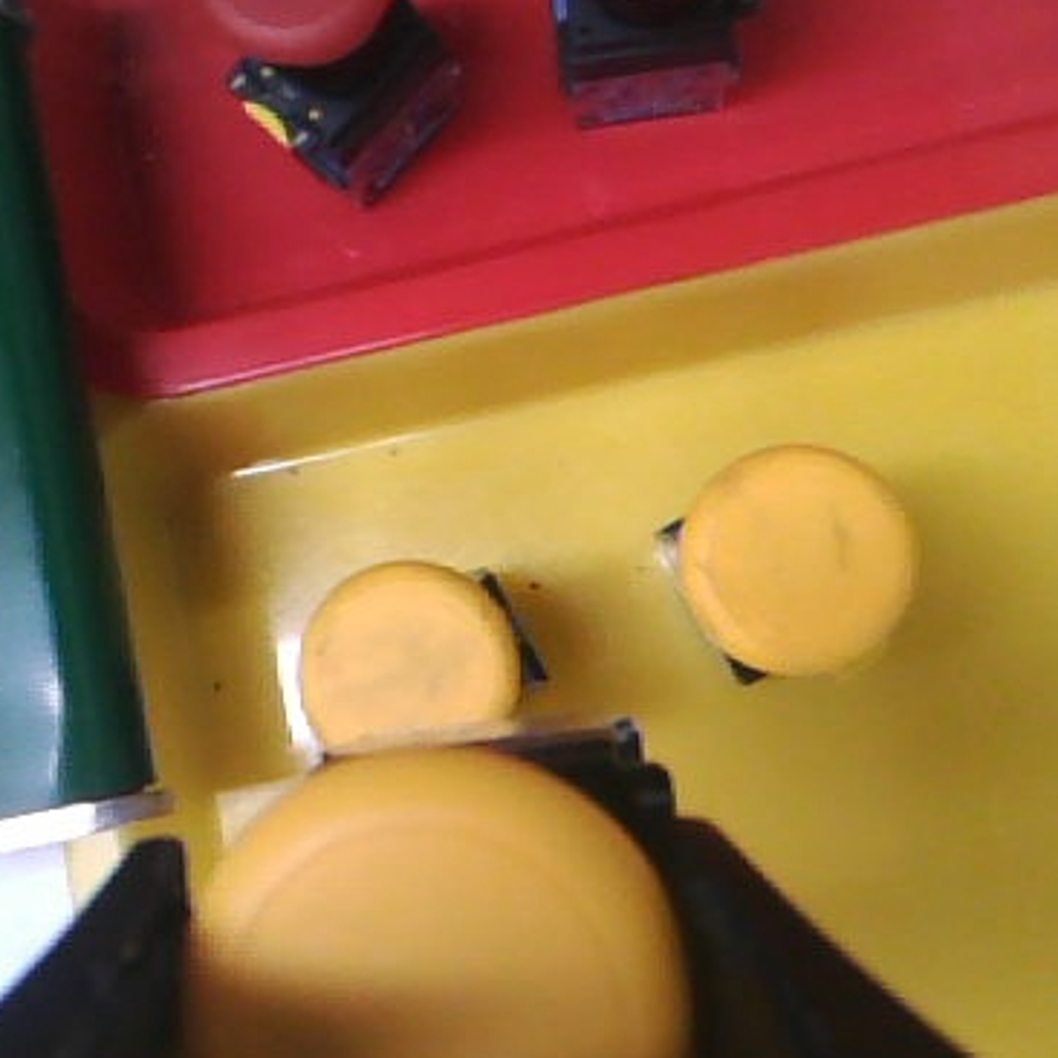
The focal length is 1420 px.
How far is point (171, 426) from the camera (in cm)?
30.0
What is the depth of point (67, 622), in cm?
25.5
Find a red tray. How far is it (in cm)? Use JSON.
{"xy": [955, 50], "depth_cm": 30.9}
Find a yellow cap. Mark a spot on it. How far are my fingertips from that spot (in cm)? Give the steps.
Where the fingertips would meet: pixel (445, 944), depth ≈ 11.7 cm
Yellow cap: pixel (409, 646), depth ≈ 23.9 cm
Forward = object depth - fingertip depth = 23.9 - 11.7 = 12.2 cm
Right of the fingertips ≈ -0.3 cm
Down from the fingertips ≈ -1.6 cm
Straight-line distance = sqrt(forward^2 + right^2 + down^2) = sqrt(12.2^2 + (-0.3)^2 + (-1.6)^2) = 12.3 cm
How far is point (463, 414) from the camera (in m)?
0.314
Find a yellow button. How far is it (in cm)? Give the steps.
Position in the image: (435, 992)
Edge pixels: (186, 1011), (686, 1011)
Size in the image = 686 - 186 = 500 px
Real size ≈ 3.4 cm
Depth = focal length * real size / size in the image = 1420 * 3.4 / 500 = 9.7 cm
